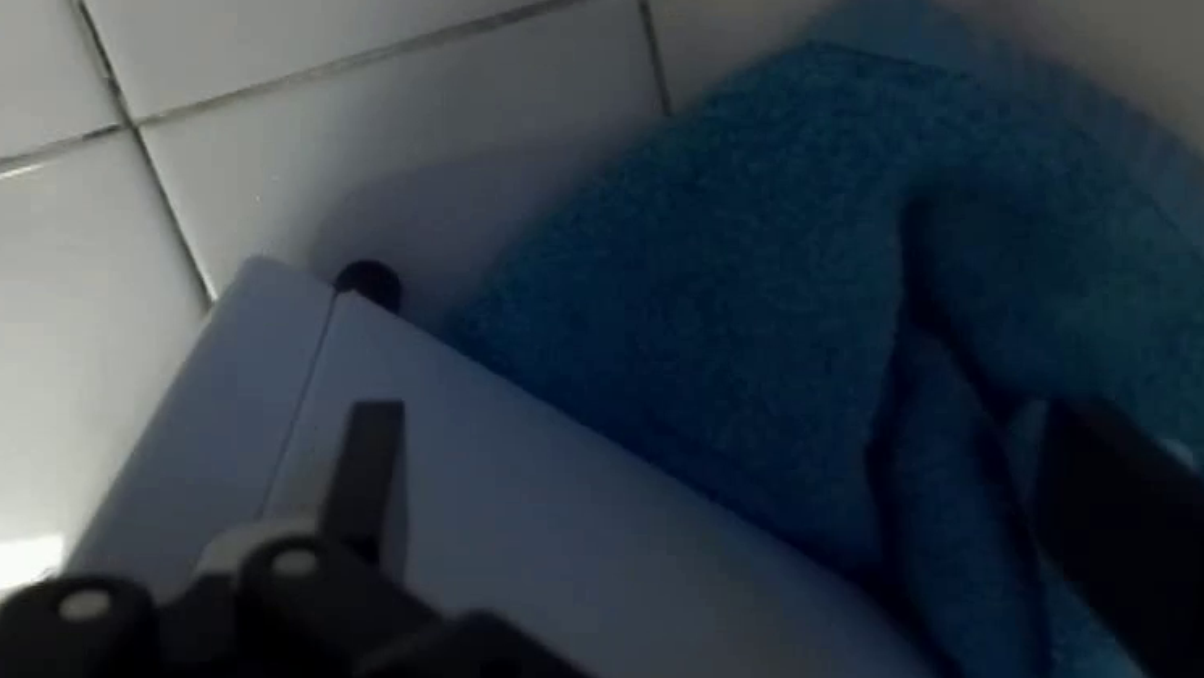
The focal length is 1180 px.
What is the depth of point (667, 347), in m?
0.252
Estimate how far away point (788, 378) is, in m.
0.251
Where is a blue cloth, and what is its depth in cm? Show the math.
Pixel: (738, 302)
Edge pixels: (824, 565), (1134, 108)
Apparent span = sqrt((1134 - 824)**2 + (565 - 108)**2) = 552 px
True span ~ 11.5 cm
Distance = focal length * true span / apparent span = 1180 * 11.5 / 552 = 24.6 cm
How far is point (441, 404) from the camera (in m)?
0.227
